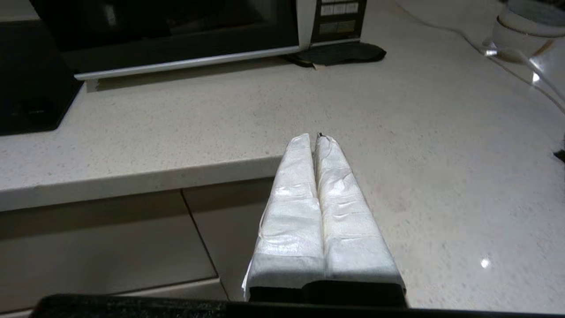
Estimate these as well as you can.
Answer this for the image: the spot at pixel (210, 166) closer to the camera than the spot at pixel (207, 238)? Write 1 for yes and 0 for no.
1
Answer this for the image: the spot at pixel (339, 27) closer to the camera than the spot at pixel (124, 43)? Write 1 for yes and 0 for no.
0
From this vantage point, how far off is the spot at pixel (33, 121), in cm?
42.9cm
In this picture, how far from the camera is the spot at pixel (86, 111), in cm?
44.6cm
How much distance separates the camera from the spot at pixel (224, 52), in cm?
46.7cm
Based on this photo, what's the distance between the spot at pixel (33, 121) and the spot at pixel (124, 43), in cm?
18.7cm
